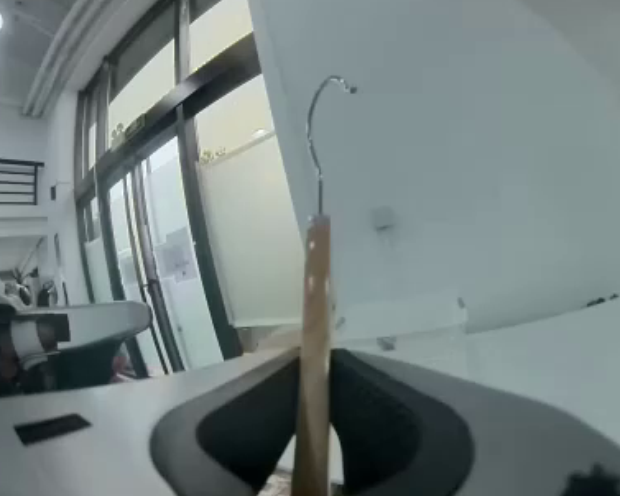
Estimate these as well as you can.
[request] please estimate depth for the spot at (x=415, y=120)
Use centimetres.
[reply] about 87.7 centimetres
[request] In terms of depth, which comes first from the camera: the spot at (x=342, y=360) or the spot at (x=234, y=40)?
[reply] the spot at (x=342, y=360)
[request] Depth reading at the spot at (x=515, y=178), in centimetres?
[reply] about 74.3 centimetres
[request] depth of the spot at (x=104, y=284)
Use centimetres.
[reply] about 264.8 centimetres
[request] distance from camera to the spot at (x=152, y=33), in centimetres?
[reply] about 223.4 centimetres
